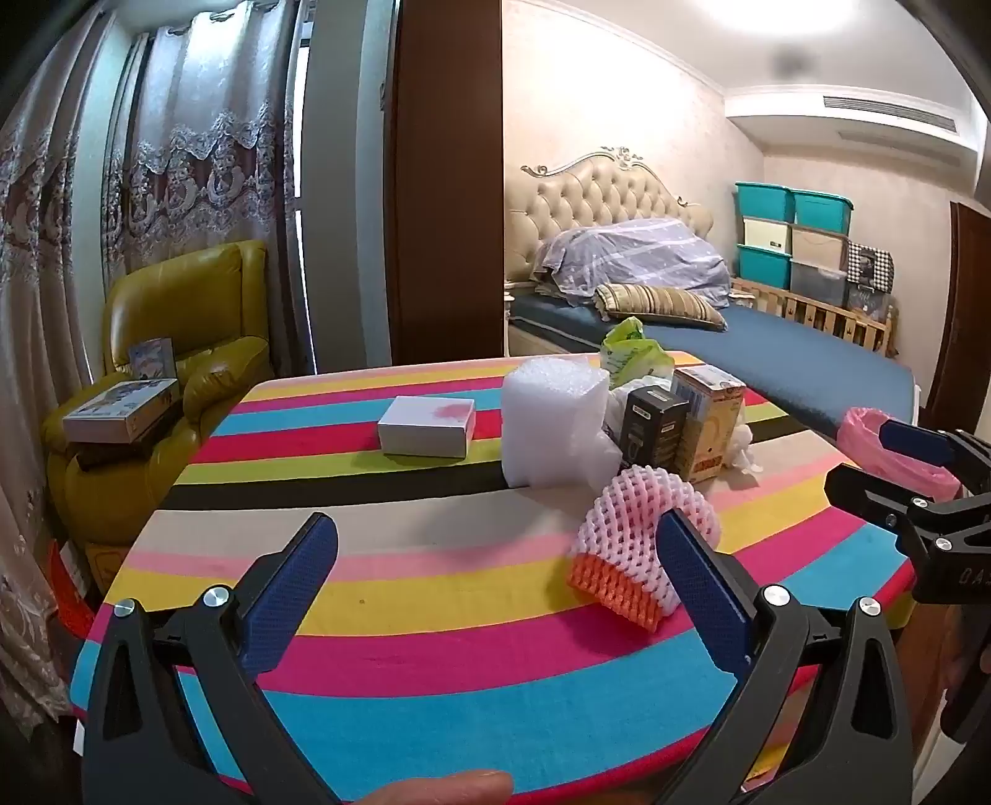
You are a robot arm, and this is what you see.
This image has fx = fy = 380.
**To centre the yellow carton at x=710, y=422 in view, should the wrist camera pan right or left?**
Right.

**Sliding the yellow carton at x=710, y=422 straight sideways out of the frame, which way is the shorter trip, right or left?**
Right.

